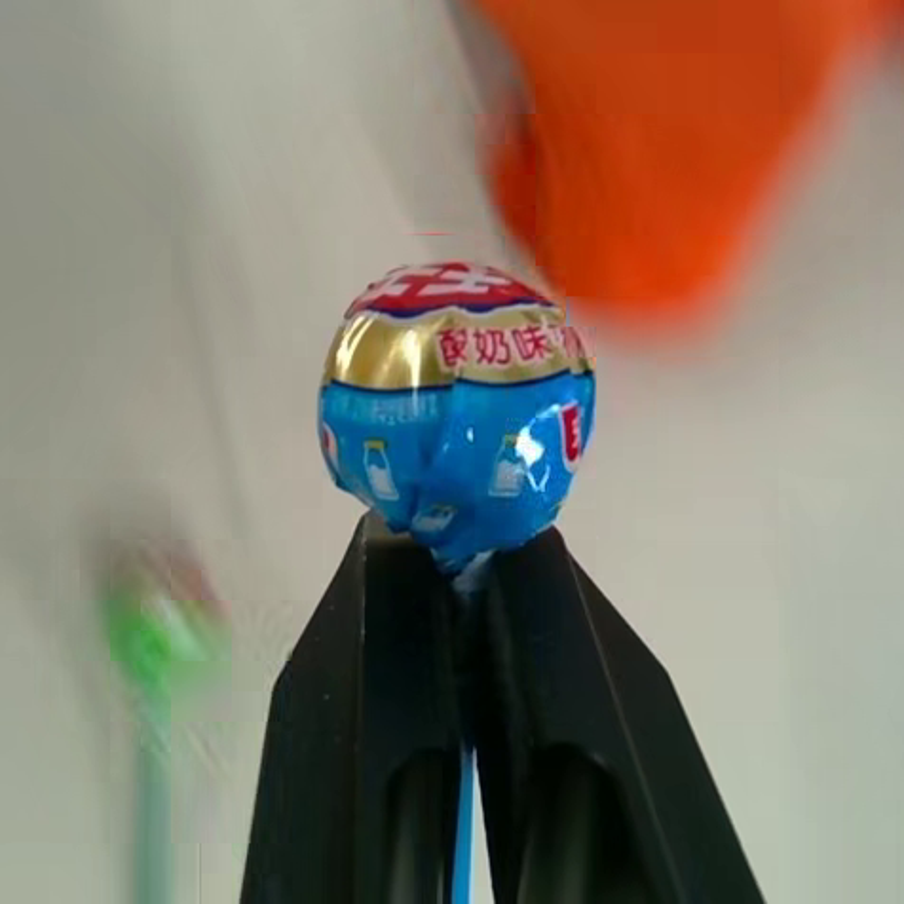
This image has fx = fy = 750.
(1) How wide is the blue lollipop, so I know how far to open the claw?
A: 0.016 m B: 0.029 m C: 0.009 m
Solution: B
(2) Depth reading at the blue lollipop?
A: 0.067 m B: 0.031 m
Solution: A
